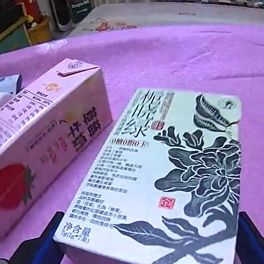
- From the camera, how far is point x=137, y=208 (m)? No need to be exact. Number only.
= 0.09
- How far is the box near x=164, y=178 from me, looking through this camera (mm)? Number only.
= 104
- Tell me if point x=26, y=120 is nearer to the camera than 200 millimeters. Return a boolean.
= true
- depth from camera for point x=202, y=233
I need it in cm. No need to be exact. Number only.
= 8
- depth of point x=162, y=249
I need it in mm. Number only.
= 81
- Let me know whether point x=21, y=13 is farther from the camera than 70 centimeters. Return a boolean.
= true
